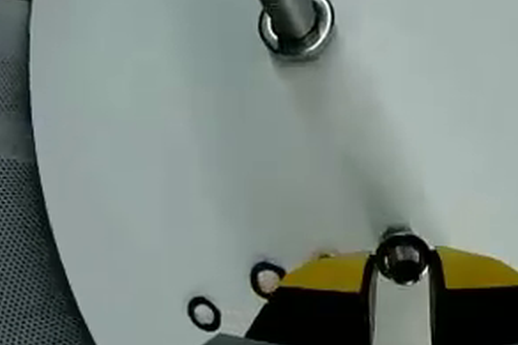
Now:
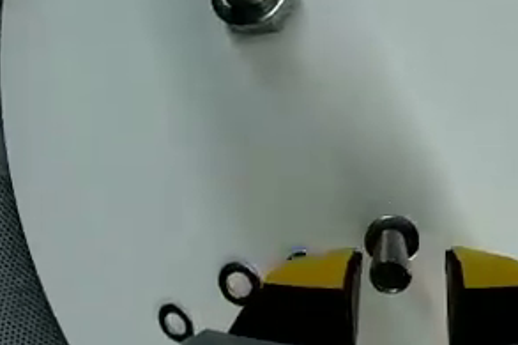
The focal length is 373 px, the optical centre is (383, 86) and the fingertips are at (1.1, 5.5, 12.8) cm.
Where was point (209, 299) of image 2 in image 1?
[239, 293]
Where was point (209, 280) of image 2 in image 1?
[240, 276]
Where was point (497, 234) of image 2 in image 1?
[495, 246]
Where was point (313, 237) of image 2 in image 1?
[341, 240]
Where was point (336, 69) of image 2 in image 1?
[367, 97]
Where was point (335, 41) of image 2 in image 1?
[364, 68]
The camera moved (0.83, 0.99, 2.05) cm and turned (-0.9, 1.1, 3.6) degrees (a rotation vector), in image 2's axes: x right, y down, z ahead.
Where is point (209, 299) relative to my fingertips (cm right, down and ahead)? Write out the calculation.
Same point in image 1: (239, 293)
Lens distortion: too large to triangulate
Estimated depth ≈ 13.3 cm
Right of the camera ≈ -7.7 cm
Down from the camera ≈ 9.5 cm
Offset = (right, down, depth) - fingertips = (-7.7, 9.5, 13.3) - (1.1, 5.5, 12.8) = (-8.8, 4.0, 0.5) cm
Between the fingers? no
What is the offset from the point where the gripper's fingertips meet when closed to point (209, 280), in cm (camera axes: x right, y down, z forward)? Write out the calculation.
Same point in image 1: (240, 276)
Lens distortion: too large to triangulate
Estimated depth ≈ 13.6 cm
Right of the camera ≈ -7.7 cm
Down from the camera ≈ 8.6 cm
Offset = (right, down, depth) - fingertips = (-7.7, 8.6, 13.6) - (1.1, 5.5, 12.8) = (-8.8, 3.1, 0.8) cm
Between the fingers? no
